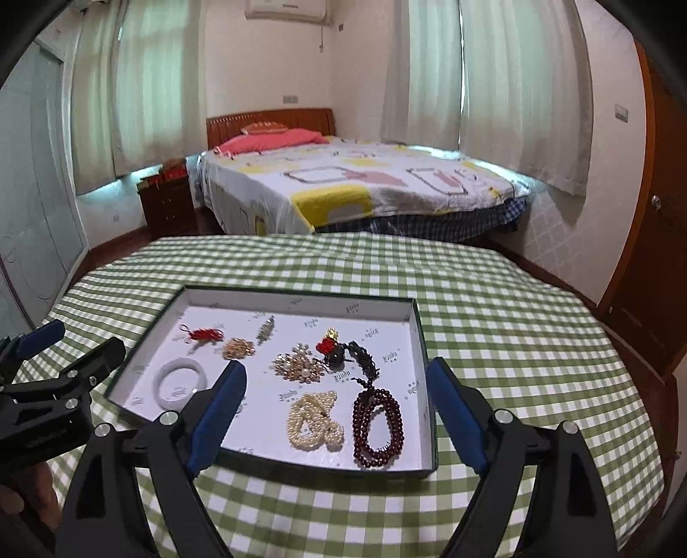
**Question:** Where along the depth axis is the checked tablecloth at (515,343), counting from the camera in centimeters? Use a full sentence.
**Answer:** The z-distance from the camera to the checked tablecloth at (515,343) is 29 cm.

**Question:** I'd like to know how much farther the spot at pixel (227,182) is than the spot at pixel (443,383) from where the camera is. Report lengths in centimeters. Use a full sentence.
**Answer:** The difference in camera distance, the spot at pixel (227,182) minus the spot at pixel (443,383), is 97 cm.

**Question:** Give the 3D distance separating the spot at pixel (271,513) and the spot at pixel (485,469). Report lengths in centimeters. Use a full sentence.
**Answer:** Going straight from the spot at pixel (271,513) to the spot at pixel (485,469) covers 18 cm.

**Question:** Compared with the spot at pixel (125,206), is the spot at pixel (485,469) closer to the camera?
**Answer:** yep

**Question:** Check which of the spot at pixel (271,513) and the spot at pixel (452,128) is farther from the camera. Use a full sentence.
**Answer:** Of the spot at pixel (271,513) and the spot at pixel (452,128), the one with the larger depth is the spot at pixel (452,128).

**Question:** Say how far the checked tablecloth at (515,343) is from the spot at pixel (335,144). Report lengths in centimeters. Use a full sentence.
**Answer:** The spot at pixel (335,144) lies at a distance from the checked tablecloth at (515,343) of about 222 cm.

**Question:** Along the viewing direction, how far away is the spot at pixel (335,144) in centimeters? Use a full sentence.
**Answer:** In camera coordinates, the spot at pixel (335,144) has a depth of 202 cm.

